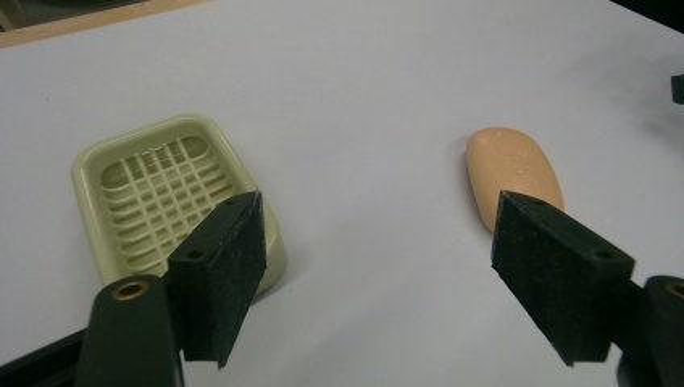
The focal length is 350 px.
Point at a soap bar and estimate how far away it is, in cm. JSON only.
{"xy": [508, 165], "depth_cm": 22.8}
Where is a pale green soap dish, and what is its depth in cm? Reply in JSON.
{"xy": [155, 174], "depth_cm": 21.5}
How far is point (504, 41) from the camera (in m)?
0.364
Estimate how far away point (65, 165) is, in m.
0.236
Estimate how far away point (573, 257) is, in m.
0.070
